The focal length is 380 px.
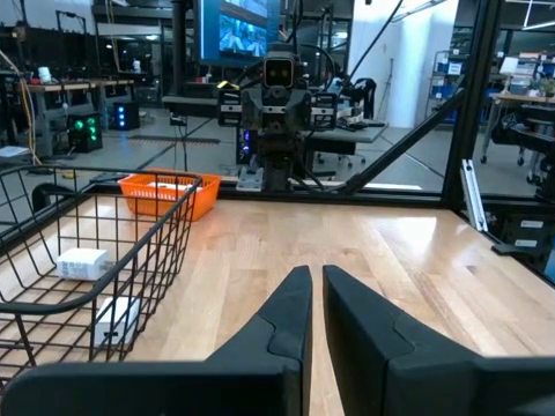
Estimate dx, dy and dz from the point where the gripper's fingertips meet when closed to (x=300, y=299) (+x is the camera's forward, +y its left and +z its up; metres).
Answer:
(-0.028, 0.006, 0.000)

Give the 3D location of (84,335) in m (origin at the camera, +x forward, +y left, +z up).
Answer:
(0.340, 0.176, -0.117)

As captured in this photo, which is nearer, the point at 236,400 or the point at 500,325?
the point at 236,400

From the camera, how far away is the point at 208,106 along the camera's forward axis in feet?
4.405

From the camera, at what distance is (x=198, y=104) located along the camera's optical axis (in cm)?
134.9

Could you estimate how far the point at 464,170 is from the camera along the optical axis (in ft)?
2.331

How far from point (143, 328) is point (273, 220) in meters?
0.329

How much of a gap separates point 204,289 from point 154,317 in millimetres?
69

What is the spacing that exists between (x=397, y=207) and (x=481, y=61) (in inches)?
11.76

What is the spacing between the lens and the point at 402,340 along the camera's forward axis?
0.063 meters

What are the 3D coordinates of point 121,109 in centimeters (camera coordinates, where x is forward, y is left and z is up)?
(464.7, 192.6, 122.4)

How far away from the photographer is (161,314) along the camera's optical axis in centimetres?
37.9

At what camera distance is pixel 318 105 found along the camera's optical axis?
0.582 metres

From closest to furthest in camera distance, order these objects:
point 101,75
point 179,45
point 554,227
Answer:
point 554,227 → point 179,45 → point 101,75

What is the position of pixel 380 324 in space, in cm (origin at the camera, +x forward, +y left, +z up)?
(6.9, -1.9, -2.2)

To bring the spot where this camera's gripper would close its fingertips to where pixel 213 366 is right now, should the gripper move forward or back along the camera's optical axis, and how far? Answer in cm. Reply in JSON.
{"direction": "back", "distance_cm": 7.4}

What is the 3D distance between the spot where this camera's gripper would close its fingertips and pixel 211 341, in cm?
26.6

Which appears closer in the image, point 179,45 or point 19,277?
point 19,277

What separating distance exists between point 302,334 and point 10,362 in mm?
340

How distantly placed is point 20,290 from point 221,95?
36.8cm

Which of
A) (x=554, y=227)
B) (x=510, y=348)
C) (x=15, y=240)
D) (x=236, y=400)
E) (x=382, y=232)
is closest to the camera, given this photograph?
(x=236, y=400)

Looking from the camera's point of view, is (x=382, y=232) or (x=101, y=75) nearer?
(x=382, y=232)

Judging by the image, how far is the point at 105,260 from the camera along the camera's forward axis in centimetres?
44.3

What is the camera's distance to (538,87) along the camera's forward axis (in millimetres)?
3938

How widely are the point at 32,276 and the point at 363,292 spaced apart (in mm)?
462

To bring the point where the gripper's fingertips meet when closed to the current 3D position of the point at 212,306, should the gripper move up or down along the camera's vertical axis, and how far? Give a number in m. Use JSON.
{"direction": "down", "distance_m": 0.085}

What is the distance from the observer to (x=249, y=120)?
1.825ft
